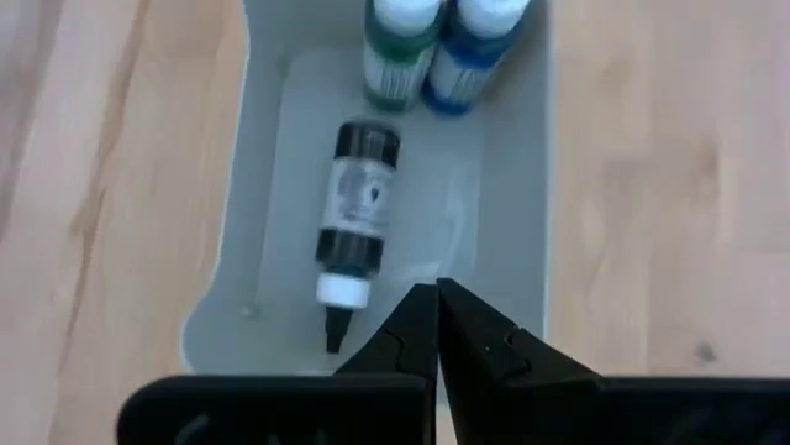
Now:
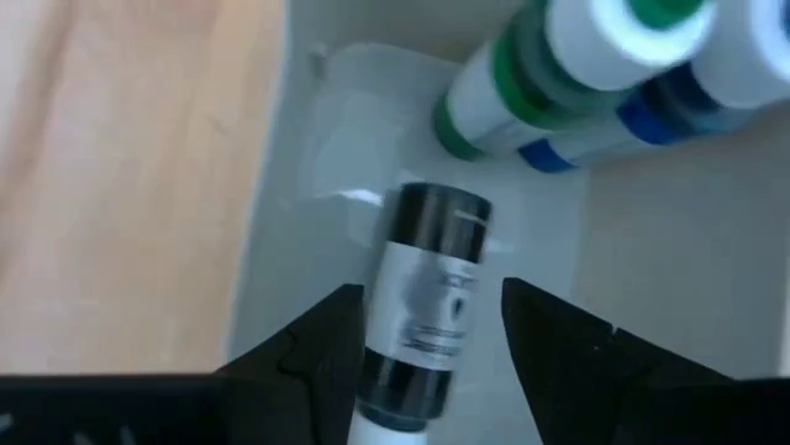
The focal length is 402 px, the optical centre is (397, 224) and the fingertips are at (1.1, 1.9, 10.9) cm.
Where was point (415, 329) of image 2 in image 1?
[346, 207]
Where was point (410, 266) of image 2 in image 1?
[343, 170]
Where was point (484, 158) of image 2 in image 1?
[401, 110]
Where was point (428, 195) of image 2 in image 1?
[354, 128]
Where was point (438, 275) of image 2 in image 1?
[360, 173]
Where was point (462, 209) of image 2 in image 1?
[374, 133]
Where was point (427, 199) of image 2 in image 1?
[354, 130]
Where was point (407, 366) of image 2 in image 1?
[345, 232]
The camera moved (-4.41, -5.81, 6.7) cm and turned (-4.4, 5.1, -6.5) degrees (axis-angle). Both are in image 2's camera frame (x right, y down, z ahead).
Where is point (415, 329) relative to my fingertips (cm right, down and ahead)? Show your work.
Match in image 1: (346, 207)
Lens distortion: small
Without the rotation = (346, 207) rotated by (4.4, -5.1, 6.5) degrees = (313, 168)
Disparity in y = 168 - 329 = -161 px
Pixels from centre = 168 - 224 = -56 px
Depth = (focal length * move down - pixels from centre * move ahead) / disparity = (402 * (-5.81) - (-56) * 6.7) / (-161) = (-2335.62 - (-375.2)) / (-161) = -1960.42 / (-161) = 12.2 cm
Right of the camera = (x - centre x) * depth / focal length = (415 - 397) * 12.2 / 402 = 0.5 cm
Down from the camera = (y - centre y) * depth / focal length = (329 - 224) * 12.2 / 402 = 3.2 cm
From the fingertips = (right, down, depth) - fingertips = (0.5, 3.2, 12.2) - (1.1, 1.9, 10.9) = (-0.6, 1.3, 1.3) cm
Between the fingers? maybe
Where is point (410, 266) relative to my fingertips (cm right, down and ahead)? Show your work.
Match in image 1: (343, 170)
Lens distortion: small
Without the rotation = (343, 170) rotated by (4.4, -5.1, 6.5) degrees = (314, 129)
Disparity in y = 129 - 266 = -137 px
Pixels from centre = 129 - 224 = -95 px
Depth = (focal length * move down - pixels from centre * move ahead) / disparity = (402 * (-5.81) - (-95) * 6.7) / (-137) = (-2335.62 - (-636.5)) / (-137) = -1699.12 / (-137) = 12.4 cm
Right of the camera = (x - centre x) * depth / focal length = (410 - 397) * 12.4 / 402 = 0.4 cm
Down from the camera = (y - centre y) * depth / focal length = (266 - 224) * 12.4 / 402 = 1.3 cm
From the fingertips = (right, down, depth) - fingertips = (0.4, 1.3, 12.4) - (1.1, 1.9, 10.9) = (-0.7, -0.6, 1.5) cm
Between the fingers? no
